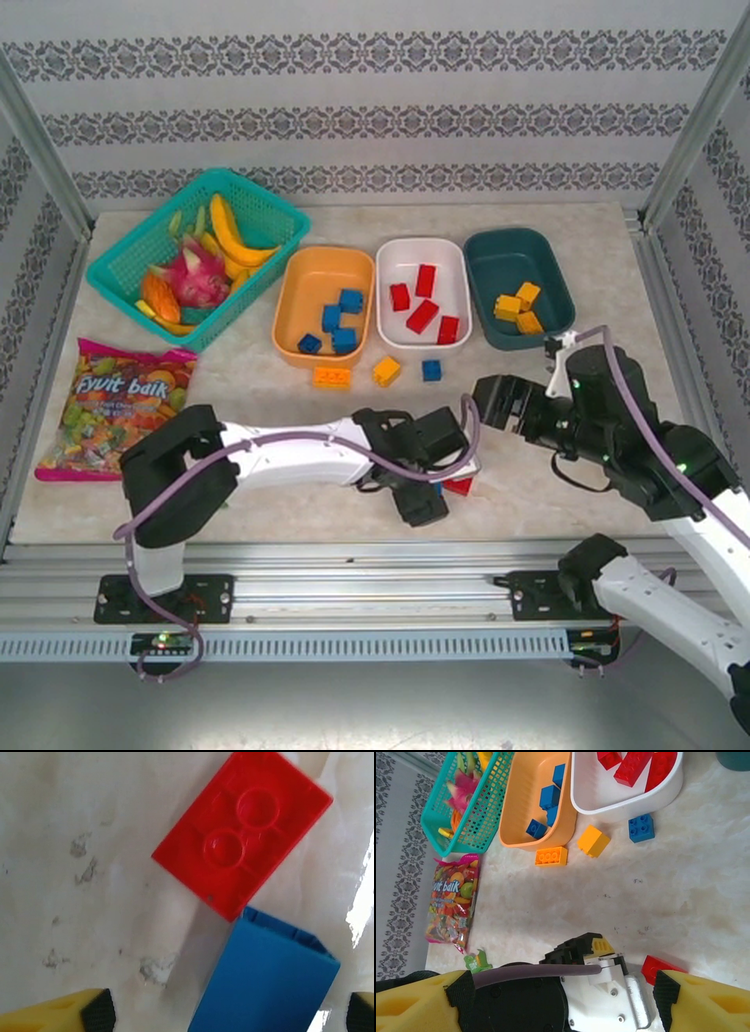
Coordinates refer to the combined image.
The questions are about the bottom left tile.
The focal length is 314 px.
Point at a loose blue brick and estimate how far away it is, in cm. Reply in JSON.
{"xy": [265, 1000], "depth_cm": 8.8}
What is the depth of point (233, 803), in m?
0.092
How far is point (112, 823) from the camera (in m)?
0.117
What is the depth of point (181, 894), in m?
0.118
